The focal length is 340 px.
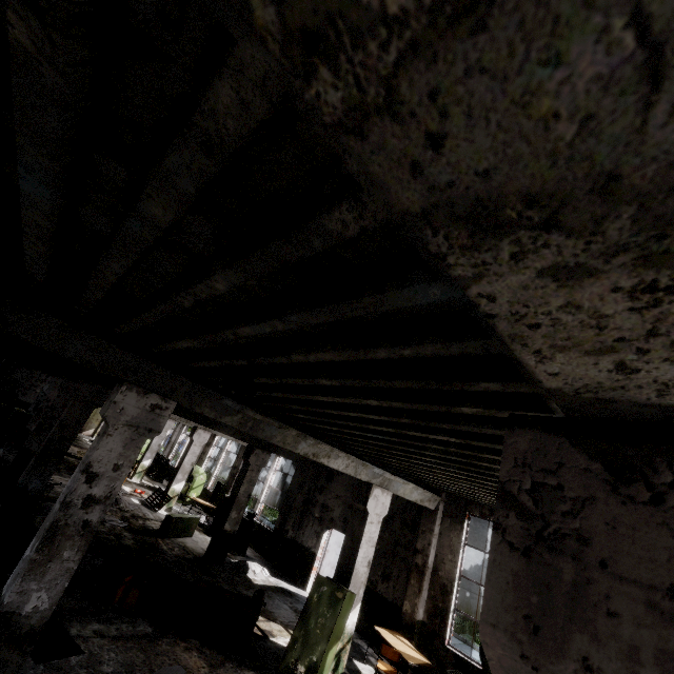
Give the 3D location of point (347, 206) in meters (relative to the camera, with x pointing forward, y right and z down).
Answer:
(1.25, 0.04, -0.48)

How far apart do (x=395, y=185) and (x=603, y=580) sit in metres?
0.86

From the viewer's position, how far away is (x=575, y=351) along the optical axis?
2.00 ft

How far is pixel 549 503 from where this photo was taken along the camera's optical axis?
31.6 inches

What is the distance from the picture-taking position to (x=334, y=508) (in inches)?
513

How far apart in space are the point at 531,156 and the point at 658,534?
0.78m

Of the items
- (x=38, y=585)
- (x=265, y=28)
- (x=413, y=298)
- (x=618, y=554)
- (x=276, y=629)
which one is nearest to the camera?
(x=265, y=28)

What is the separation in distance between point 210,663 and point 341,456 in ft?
14.4

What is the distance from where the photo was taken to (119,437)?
16.1 ft

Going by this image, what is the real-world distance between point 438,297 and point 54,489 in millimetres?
17306

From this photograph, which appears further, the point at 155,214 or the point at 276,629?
the point at 276,629

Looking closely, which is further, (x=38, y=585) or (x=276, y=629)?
(x=276, y=629)

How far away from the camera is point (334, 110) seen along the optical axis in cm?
36

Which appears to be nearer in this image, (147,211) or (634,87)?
(634,87)

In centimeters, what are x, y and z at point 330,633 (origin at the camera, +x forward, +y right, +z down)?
(684, -14, 601)

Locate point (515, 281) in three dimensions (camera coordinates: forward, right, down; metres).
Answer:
(0.50, 0.27, -0.08)

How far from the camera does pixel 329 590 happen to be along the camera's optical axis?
23.5 ft

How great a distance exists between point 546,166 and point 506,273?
17 centimetres

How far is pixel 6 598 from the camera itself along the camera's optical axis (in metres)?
4.03

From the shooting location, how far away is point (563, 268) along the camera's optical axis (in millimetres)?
451

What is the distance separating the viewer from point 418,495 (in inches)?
377

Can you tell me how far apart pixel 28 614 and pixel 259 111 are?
20.5 feet

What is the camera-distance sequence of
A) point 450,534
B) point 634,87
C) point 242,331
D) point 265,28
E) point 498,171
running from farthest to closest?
1. point 450,534
2. point 242,331
3. point 498,171
4. point 265,28
5. point 634,87
